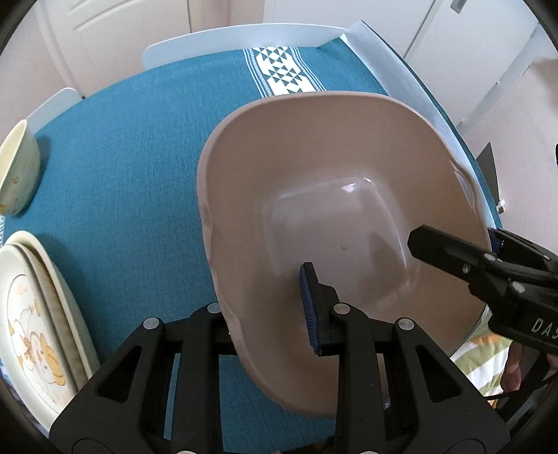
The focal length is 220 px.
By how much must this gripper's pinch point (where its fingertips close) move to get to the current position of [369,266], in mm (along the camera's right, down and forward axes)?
(66, -1, 13)

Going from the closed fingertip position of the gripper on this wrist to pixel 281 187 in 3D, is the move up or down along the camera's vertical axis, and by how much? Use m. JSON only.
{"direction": "up", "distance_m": 0.056}

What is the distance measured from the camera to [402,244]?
5.72 inches

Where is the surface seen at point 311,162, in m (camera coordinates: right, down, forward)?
(0.023, -0.038, 0.141)

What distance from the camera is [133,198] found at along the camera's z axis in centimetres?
13.9

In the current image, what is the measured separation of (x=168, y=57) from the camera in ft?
0.582

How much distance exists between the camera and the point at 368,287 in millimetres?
138

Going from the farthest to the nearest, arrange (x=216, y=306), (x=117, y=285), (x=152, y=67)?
(x=152, y=67) > (x=117, y=285) > (x=216, y=306)

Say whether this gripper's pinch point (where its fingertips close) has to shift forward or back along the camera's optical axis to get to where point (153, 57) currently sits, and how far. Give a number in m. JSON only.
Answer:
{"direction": "forward", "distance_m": 0.039}

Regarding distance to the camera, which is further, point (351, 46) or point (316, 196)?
point (351, 46)

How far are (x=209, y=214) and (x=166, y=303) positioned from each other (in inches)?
3.39

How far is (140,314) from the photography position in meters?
0.115

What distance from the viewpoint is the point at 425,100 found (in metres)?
0.143

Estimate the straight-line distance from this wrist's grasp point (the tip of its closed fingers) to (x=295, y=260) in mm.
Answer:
16

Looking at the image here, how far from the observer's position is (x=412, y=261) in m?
0.141

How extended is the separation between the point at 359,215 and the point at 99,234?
20.3cm

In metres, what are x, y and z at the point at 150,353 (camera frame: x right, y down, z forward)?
(-0.040, 0.043, 0.049)

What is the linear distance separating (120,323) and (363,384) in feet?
0.507

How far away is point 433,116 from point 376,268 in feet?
0.484

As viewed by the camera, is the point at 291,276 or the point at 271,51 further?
the point at 271,51

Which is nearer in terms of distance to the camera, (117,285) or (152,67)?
(117,285)

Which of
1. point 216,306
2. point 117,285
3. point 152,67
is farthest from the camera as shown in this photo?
point 152,67

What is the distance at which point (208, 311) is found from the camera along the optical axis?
0.242ft

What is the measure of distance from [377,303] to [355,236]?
0.052 meters

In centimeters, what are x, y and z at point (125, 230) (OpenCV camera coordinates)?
(-11.4, 0.8, 13.1)

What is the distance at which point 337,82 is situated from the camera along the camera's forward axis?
0.201m

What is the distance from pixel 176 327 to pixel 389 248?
147 millimetres
